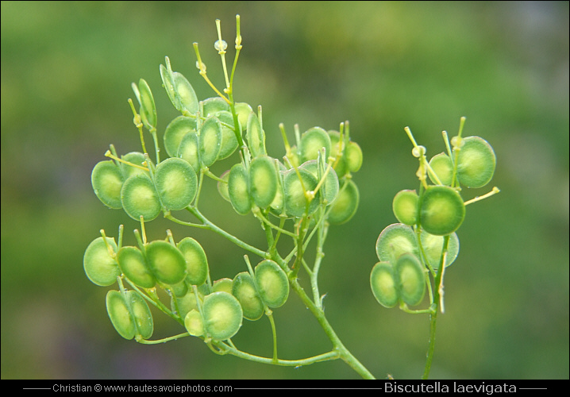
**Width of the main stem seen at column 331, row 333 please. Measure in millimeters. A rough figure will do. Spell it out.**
One millimetre

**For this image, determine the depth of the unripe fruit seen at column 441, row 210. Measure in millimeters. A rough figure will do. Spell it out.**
Ninety-four millimetres

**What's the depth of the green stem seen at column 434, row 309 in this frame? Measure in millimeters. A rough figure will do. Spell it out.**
One hundred two millimetres

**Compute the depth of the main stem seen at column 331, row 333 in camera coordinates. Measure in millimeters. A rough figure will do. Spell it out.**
One hundred five millimetres

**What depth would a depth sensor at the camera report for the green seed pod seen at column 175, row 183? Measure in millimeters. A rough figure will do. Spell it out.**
One hundred three millimetres

